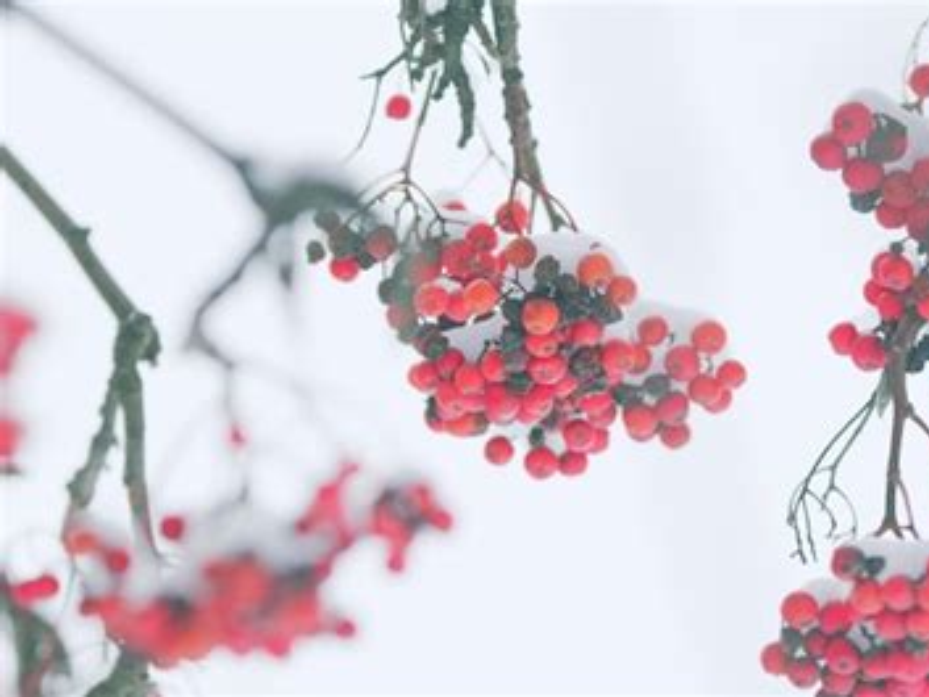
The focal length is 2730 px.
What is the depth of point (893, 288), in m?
0.75
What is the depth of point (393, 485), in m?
0.62
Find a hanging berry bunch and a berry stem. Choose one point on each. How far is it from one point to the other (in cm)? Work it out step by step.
Hanging berry bunch: pixel (532, 335), depth: about 73.2 cm
Berry stem: pixel (898, 422), depth: about 73.5 cm
Gap in the image plane: about 10.1 cm
Depth gap = 73.5 - 73.2 = 0.3 cm
Total distance = sqrt(gap in the image plane^2 + depth gap^2) = sqrt(10.1^2 + 0.3^2) = 10.1 cm
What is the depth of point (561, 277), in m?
0.74
